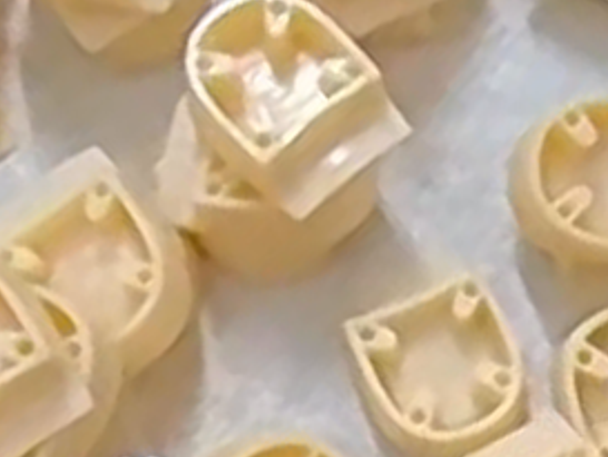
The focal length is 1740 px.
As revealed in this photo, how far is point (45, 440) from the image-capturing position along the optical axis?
46.7cm

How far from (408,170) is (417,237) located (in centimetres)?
2.2

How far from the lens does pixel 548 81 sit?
557 mm

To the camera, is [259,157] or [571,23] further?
[571,23]

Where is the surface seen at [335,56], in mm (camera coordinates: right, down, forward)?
(9, -49, 507)

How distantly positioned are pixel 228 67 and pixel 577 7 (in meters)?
0.126

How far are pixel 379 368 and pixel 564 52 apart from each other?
123 millimetres

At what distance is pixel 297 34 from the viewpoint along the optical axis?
0.515 m

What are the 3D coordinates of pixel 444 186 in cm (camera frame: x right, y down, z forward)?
(4.4, -1.3, 55.0)

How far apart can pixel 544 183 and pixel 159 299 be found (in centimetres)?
11.8

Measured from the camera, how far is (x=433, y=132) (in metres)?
0.554

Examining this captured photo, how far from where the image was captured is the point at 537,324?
1.759 feet

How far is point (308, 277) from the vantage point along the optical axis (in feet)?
1.791

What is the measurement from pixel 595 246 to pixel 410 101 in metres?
0.089

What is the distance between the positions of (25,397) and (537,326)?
6.41 inches

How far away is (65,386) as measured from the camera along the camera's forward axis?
1.527 ft

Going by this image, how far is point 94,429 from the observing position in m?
0.471

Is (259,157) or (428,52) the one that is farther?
(428,52)

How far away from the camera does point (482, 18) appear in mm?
569

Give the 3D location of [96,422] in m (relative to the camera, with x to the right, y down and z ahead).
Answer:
(-0.055, 0.052, 0.471)
